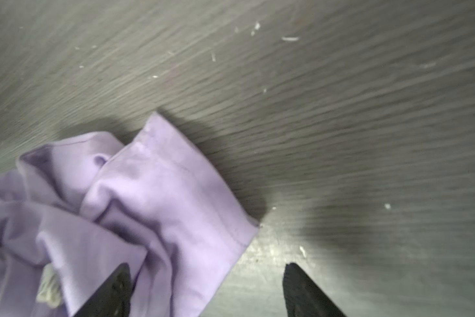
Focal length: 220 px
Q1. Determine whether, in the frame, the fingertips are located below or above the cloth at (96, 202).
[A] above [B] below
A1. B

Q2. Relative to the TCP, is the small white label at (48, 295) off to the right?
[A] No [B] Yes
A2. A

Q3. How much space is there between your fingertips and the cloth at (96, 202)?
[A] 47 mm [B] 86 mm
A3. B

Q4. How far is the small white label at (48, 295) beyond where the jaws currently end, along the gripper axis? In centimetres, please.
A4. 0.8 cm

